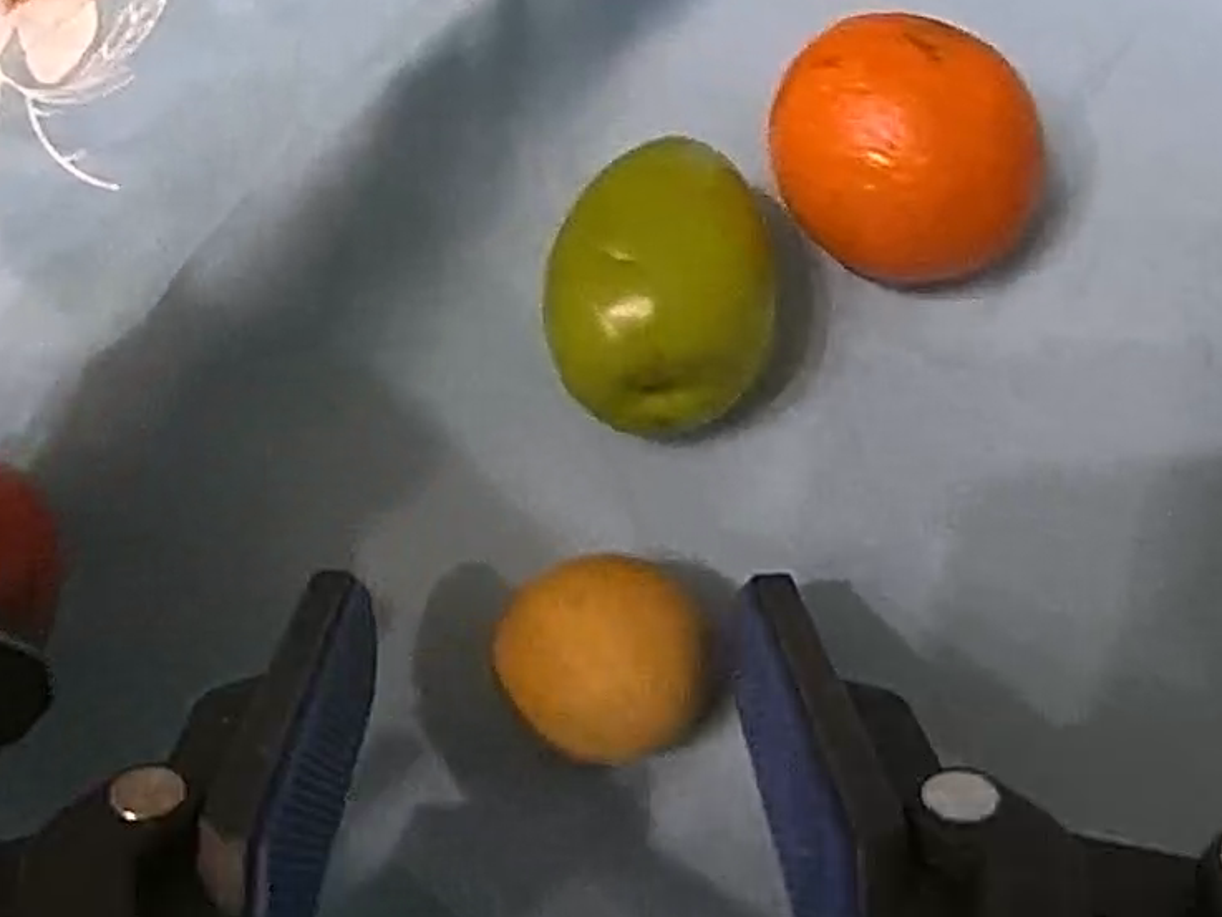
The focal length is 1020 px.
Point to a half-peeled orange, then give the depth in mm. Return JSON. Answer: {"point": null, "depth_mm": null}
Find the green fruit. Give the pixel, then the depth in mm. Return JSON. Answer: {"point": [662, 287], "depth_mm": 129}
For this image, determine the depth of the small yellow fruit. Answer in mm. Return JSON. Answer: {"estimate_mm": 115}
